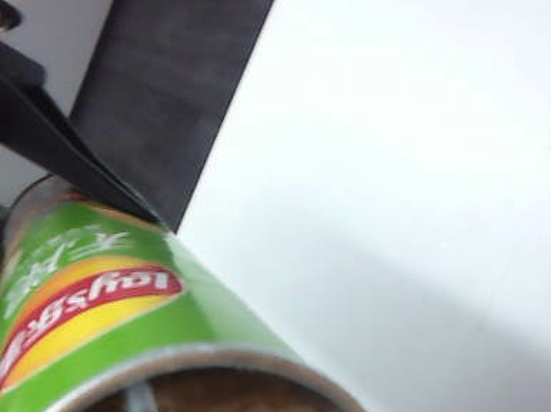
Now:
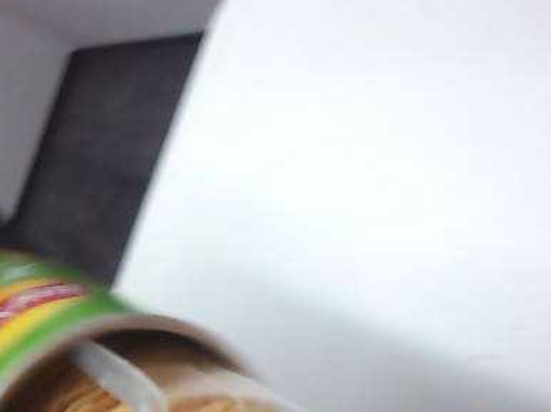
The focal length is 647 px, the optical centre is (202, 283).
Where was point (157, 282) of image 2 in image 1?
[226, 227]
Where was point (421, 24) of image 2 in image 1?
out of view
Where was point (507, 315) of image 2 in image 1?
out of view
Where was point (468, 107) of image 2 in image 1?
out of view
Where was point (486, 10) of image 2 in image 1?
out of view
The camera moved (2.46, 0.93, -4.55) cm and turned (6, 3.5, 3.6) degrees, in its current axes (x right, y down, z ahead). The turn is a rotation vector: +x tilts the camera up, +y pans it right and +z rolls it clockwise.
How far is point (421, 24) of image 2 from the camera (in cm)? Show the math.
Same point in image 1: out of view, so can't triangulate
Depth by eye ≈ 37.8 cm
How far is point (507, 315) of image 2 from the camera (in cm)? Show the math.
Same point in image 1: out of view, so can't triangulate
Depth by eye ≈ 28.5 cm
